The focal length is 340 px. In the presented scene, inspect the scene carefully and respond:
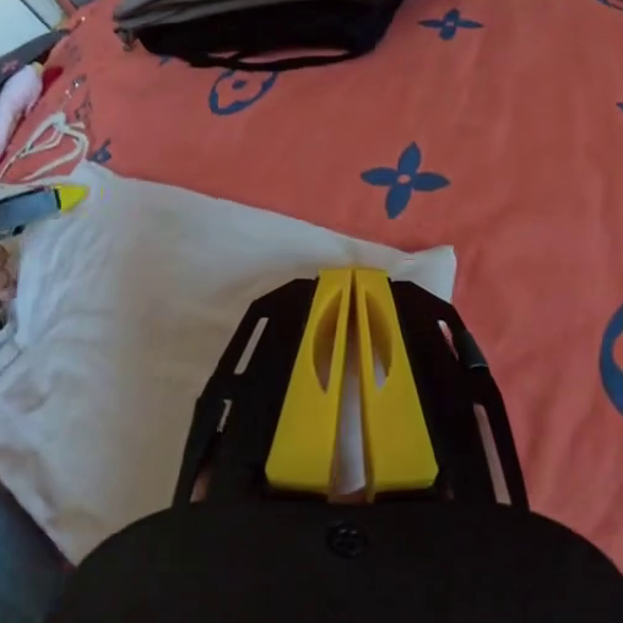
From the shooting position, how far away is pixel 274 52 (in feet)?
0.83

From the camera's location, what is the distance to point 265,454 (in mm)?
66

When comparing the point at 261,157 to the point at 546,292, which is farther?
the point at 261,157

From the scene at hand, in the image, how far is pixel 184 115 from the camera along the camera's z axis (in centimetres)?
27.8

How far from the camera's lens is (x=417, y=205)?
0.18 m

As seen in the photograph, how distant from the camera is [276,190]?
0.705 feet

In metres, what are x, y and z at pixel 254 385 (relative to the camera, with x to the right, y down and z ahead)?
(-0.013, 0.017, 0.079)

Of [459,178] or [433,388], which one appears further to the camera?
[459,178]

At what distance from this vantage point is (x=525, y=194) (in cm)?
15.4

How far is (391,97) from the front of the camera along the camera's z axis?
200 millimetres

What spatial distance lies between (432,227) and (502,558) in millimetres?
157

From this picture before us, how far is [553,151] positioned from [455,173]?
0.06 metres

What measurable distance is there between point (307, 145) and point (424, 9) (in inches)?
6.91

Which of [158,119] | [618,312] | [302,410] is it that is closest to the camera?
[302,410]

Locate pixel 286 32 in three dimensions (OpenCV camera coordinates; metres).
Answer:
(-0.026, -0.233, 0.231)

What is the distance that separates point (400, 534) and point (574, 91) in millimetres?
255

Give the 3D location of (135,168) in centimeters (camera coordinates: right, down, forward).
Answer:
(-16.8, -12.9, 28.2)

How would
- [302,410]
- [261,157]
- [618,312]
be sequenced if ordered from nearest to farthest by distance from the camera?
1. [302,410]
2. [618,312]
3. [261,157]

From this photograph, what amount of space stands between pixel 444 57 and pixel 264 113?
14.5cm

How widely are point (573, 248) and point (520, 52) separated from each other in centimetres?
15.7

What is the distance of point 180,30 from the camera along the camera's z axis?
10.75 inches

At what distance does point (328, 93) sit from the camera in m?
0.22
